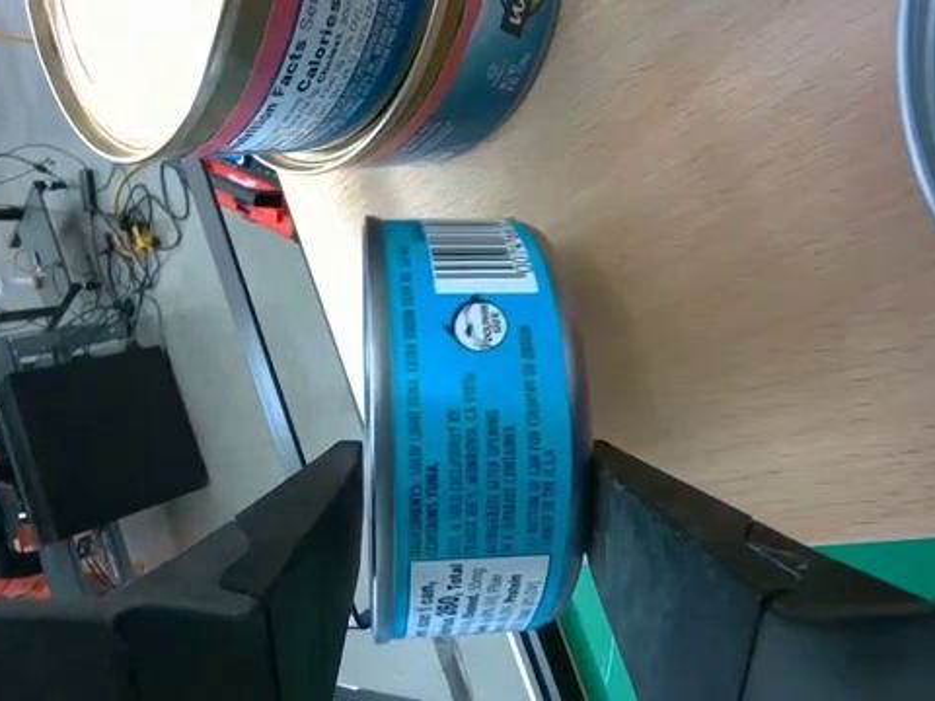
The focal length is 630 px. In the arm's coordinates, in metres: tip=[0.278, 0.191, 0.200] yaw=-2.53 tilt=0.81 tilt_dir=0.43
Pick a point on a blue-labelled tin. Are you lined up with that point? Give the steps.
Blue-labelled tin: at (468, 429)
Going straight down, the gripper lands at: (473, 466)
Gap right in the image ~ 0.009 m
Gap up in the image ~ 0.012 m
Image right, in the arm's axes = (cos(yaw), sin(yaw)) = (cos(-2.53), sin(-2.53)) = (-0.819, -0.574)
Image up, in the arm's axes = (-sin(yaw), cos(yaw)) = (0.574, -0.819)
Move = gap right * image right + gap up * image up = 0.009 * (-0.819, -0.574) + 0.012 * (0.574, -0.819) = (0.000, -0.015) m
Target = tip + move = (0.278, 0.191) + (0.000, -0.015) = (0.278, 0.176) m
Length of the move = sqrt(0.000**2 + (-0.015)**2) = 0.015 m
Lined up (within 0.02 m)? 0.015 < 0.02, so yes
